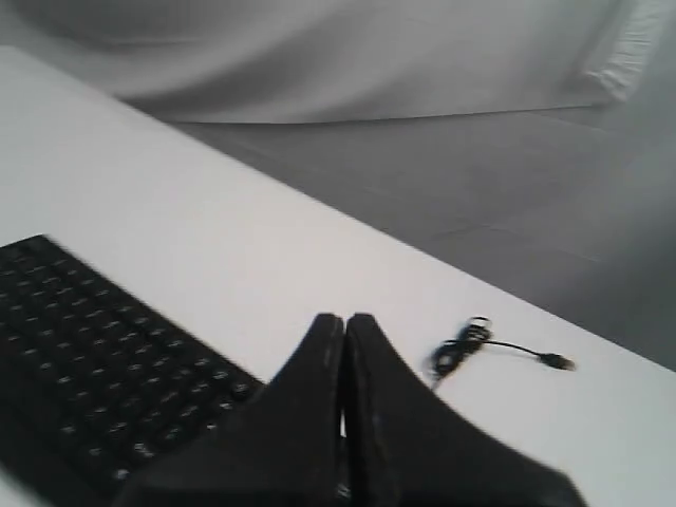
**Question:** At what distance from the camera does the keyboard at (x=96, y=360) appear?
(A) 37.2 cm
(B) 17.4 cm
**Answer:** A

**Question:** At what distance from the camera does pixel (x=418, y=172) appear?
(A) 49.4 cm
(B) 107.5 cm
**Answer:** B

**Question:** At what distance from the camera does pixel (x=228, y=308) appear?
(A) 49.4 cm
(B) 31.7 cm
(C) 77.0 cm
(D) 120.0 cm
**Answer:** A

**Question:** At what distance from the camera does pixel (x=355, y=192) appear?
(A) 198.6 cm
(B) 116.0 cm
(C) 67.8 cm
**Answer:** B

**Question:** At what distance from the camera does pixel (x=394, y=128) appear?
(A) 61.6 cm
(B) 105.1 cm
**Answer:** B

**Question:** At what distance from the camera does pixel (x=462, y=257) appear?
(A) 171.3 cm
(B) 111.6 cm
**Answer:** B

